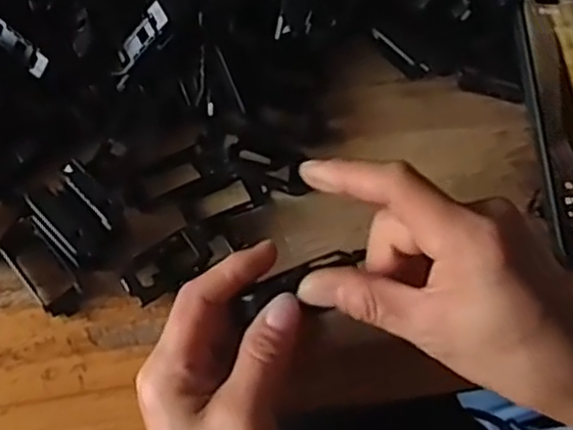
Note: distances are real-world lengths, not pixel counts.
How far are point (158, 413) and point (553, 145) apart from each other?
254 millimetres

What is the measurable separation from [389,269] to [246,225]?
10.0 cm

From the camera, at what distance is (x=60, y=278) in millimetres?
359

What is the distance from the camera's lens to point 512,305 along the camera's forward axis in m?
0.279

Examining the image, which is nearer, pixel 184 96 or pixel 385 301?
pixel 385 301

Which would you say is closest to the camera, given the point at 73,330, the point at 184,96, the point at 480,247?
the point at 480,247

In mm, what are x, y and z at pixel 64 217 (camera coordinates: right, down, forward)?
(-114, 1, 349)

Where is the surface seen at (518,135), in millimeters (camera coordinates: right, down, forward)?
(134, -49, 427)

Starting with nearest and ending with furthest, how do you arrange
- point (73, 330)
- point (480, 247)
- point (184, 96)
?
point (480, 247), point (73, 330), point (184, 96)

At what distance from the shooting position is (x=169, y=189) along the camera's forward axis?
15.19 inches

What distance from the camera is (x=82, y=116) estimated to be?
38.1cm

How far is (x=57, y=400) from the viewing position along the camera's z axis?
13.36 inches

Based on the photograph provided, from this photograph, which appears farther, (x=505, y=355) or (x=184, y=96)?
(x=184, y=96)

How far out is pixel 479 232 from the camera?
275 mm

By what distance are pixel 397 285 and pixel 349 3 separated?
0.178m

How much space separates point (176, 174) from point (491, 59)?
0.203 meters

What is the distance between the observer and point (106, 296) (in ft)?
1.172

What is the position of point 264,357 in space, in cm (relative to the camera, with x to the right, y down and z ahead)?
(-1.1, 5.7, 29.7)

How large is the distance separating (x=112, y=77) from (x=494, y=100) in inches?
9.08

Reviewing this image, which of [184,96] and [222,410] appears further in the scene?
[184,96]

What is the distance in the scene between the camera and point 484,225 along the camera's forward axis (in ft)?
0.903

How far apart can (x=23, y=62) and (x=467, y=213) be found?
0.251m

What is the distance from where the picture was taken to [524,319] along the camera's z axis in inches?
11.05
